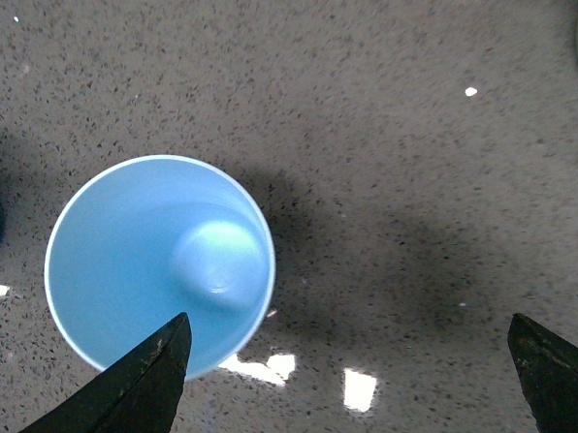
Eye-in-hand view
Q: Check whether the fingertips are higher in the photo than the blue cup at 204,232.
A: No
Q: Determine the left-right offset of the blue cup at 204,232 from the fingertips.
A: Left 0.066 metres
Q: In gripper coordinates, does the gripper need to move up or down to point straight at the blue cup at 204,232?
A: Down
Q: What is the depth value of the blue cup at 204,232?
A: Roughly 0.208 metres
